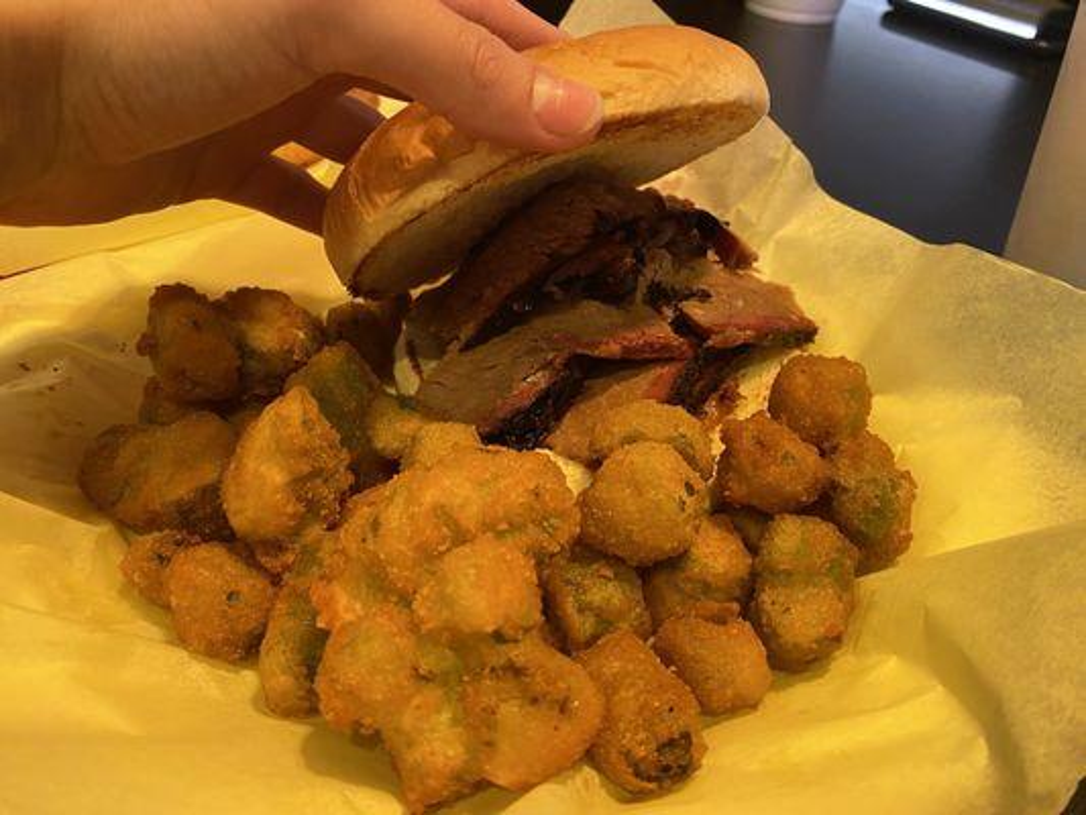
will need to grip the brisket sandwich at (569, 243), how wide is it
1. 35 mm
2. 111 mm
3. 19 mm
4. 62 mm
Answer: 2
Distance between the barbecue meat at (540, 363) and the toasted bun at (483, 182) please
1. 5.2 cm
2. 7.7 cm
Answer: 1
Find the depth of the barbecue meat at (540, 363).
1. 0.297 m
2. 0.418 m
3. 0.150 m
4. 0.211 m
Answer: 2
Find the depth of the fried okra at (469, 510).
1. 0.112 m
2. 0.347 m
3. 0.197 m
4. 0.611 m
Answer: 2
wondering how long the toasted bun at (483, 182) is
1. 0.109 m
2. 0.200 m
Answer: 1
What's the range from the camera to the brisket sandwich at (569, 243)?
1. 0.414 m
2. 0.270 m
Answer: 1
